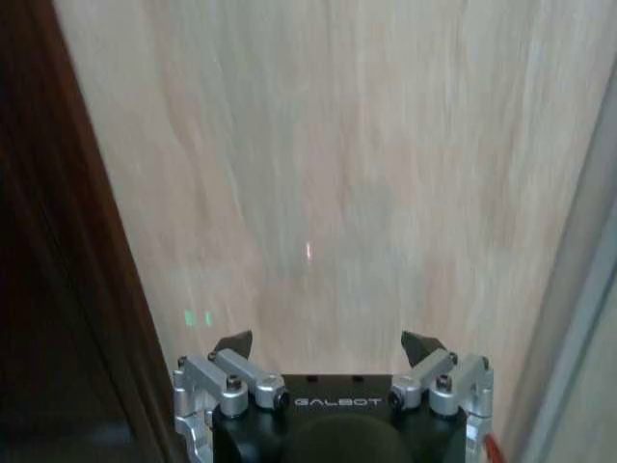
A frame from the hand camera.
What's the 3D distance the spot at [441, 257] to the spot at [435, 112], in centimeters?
~12.6 centimeters

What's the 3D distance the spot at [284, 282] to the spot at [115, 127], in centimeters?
~21.2 centimeters

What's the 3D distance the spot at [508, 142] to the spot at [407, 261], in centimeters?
~13.6 centimeters

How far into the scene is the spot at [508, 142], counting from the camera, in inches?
Somewhere near 12.3 inches.

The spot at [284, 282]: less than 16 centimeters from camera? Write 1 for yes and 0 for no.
0

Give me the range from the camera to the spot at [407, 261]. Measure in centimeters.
36.3 centimeters from the camera.

